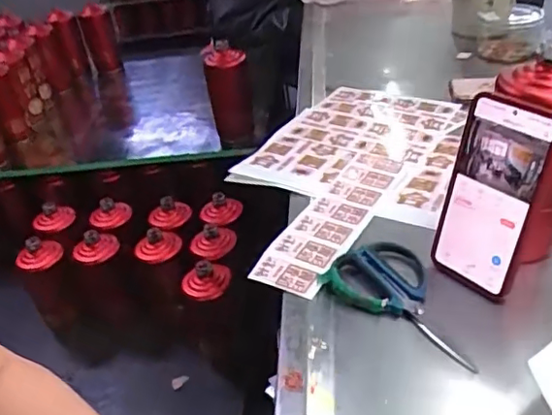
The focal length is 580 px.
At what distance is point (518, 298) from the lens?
56.9 cm

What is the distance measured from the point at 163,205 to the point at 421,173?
0.534 metres

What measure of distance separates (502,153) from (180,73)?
47.39 inches

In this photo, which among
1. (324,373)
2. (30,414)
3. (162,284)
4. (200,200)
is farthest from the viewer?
(200,200)

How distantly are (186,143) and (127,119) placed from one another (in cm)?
16.3

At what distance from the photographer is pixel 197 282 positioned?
89.8 cm

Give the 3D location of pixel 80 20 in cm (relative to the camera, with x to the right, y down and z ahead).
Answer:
(-52.7, -50.2, 160.0)

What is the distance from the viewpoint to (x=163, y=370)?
38.95 inches

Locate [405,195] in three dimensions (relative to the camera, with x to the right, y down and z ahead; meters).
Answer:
(0.148, -0.014, 0.667)

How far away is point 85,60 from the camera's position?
5.227 ft

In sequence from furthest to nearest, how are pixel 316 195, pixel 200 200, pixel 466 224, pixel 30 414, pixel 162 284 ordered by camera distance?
pixel 200 200, pixel 162 284, pixel 316 195, pixel 466 224, pixel 30 414

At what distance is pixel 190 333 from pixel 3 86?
2.347ft

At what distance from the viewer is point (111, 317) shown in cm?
105.2

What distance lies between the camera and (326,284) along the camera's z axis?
54.5 centimetres

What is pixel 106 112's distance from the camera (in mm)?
1546

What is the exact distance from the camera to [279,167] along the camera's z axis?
70.9cm

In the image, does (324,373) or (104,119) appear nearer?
(324,373)

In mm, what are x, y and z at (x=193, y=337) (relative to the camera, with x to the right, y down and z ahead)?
(-138, 219, 978)

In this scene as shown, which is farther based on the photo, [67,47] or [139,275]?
[67,47]

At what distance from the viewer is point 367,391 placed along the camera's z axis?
1.440 ft

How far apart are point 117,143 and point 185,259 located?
575 millimetres

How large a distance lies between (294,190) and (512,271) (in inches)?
10.70
